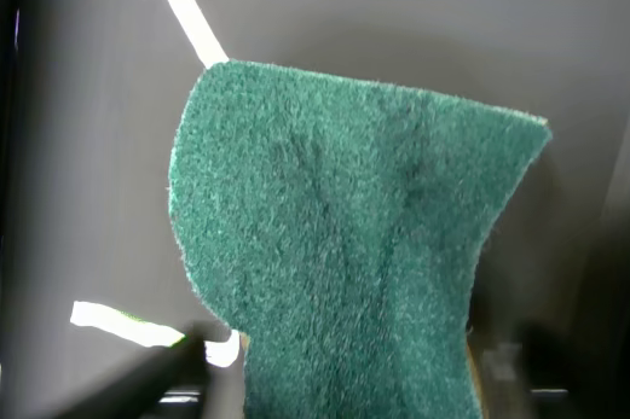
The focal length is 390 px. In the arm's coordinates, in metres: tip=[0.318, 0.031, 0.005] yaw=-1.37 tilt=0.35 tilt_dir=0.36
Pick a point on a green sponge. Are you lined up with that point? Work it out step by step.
Green sponge: pixel (345, 178)
Going straight down, the gripper lands at: (363, 340)
Offset right in the image ≈ -0.003 m
Offset up in the image ≈ 0.040 m
Image right, in the arm's axes = (cos(yaw), sin(yaw)) = (cos(-1.37), sin(-1.37)) = (0.199, -0.980)
Image up, in the arm's axes = (-sin(yaw), cos(yaw)) = (0.980, 0.199)
Move = offset right × image right + offset up × image up = -0.003 × (0.199, -0.980) + 0.040 × (0.980, 0.199) = (0.039, 0.011) m
New position = tip + move = (0.318, 0.031) + (0.039, 0.011) = (0.357, 0.042) m
Distance to move = √(0.039² + 0.011²) = 0.041 m
Lined up (within 0.02 m)? 0.041 ≥ 0.02, so no
